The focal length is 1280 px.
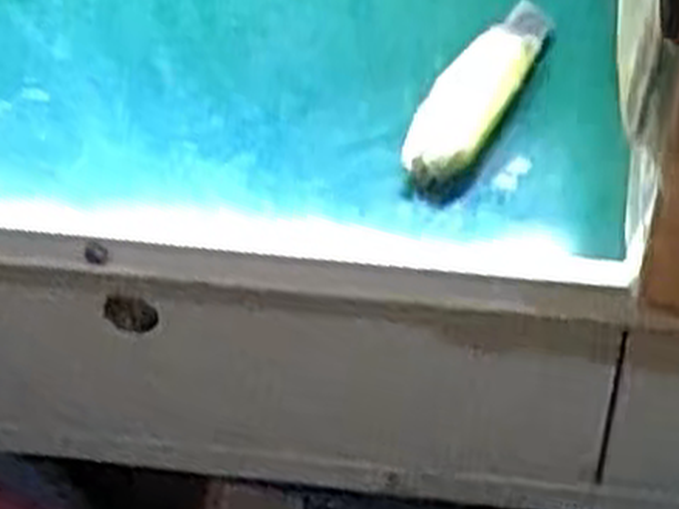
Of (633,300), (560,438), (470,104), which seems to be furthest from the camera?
(560,438)

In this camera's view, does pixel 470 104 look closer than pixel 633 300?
No

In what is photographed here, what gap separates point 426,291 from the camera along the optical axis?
42.3cm

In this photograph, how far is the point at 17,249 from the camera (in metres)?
0.443

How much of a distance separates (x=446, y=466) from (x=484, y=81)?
162 millimetres

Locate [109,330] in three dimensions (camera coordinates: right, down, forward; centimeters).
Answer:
(-9.1, 3.0, 50.6)

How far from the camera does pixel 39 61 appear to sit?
503mm

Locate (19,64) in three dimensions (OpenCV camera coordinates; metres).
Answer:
(-0.125, -0.075, 0.505)

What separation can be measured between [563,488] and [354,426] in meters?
0.090

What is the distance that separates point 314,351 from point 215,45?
12.8 cm

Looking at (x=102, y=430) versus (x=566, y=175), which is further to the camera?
(x=102, y=430)

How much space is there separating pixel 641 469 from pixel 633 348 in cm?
7.4

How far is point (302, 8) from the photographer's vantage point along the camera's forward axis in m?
0.533

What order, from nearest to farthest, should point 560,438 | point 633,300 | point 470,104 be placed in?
point 633,300 → point 470,104 → point 560,438

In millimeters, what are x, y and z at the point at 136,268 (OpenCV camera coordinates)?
(-69, 5, 437)

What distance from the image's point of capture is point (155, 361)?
20.24 inches

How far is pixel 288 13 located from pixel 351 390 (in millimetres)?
158

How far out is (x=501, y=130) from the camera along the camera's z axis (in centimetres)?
45.5

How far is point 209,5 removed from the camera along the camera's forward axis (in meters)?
0.526

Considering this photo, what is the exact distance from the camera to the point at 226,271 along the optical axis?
432 millimetres

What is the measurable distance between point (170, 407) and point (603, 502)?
0.602 feet

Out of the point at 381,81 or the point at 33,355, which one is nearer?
the point at 381,81

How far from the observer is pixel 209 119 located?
474 millimetres
